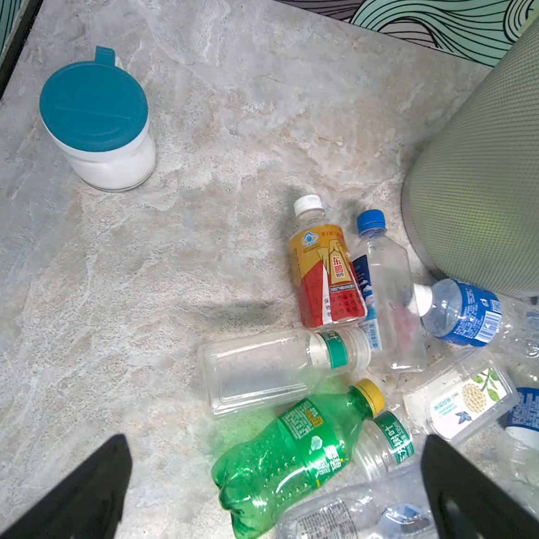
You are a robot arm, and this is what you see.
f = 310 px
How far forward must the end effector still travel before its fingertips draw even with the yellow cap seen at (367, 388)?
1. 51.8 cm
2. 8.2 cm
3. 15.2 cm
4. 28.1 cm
3
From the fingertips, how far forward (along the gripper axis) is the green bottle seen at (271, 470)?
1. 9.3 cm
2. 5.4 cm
1
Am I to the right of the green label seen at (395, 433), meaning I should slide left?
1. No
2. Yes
1
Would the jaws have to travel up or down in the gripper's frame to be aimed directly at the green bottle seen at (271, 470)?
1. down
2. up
1
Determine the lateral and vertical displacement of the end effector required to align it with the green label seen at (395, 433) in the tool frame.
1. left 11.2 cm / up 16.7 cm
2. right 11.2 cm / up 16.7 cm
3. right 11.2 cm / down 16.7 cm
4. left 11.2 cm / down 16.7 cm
3
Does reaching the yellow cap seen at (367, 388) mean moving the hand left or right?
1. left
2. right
2
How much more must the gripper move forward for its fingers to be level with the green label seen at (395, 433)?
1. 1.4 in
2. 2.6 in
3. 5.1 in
3
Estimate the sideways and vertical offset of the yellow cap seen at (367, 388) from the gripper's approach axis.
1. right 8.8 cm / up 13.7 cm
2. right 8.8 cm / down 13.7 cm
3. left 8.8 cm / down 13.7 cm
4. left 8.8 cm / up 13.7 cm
2
